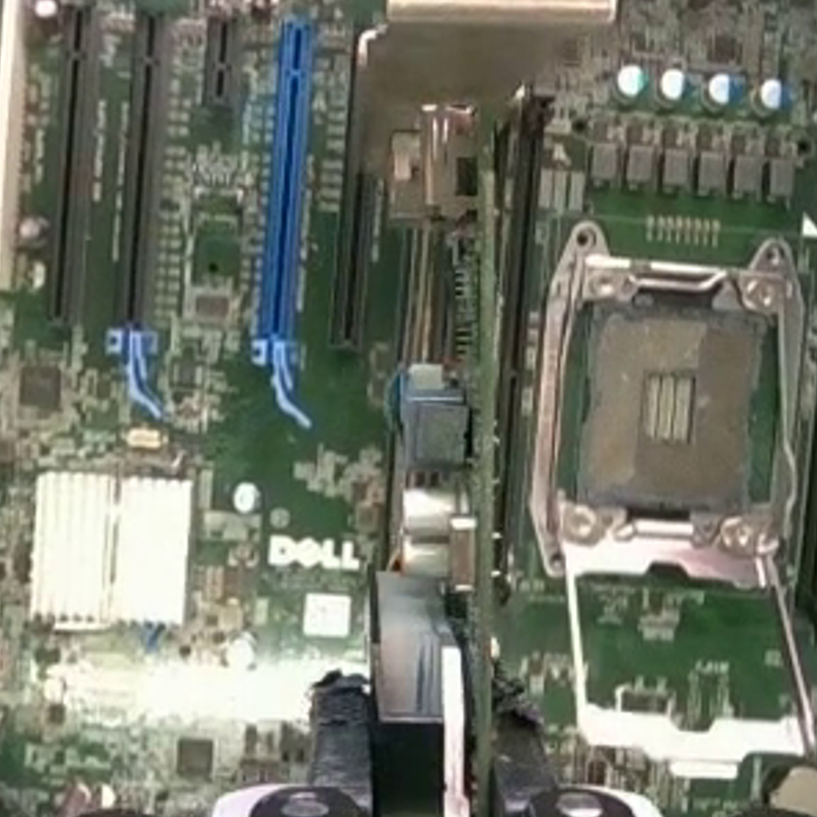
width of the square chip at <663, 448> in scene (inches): 1.9
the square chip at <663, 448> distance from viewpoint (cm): 31.7
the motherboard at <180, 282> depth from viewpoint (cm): 31.3
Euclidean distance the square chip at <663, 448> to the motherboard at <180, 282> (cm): 14.8
